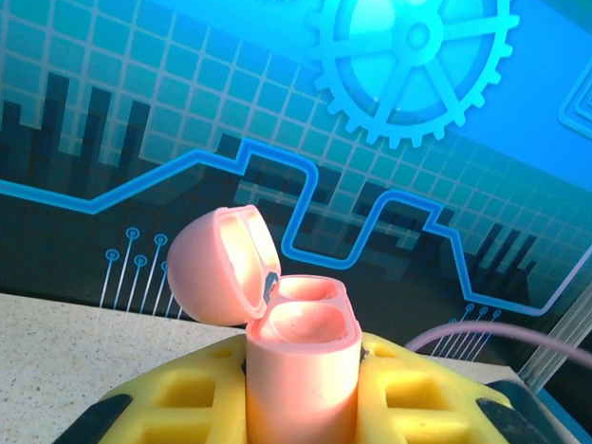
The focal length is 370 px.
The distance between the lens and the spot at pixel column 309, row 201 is 0.535 m.
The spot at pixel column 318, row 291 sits 0.095 m from the camera.
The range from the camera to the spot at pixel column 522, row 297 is 0.726 m.
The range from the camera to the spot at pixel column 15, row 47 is 0.382 m.
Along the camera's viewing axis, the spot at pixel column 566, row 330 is 0.770 m out.
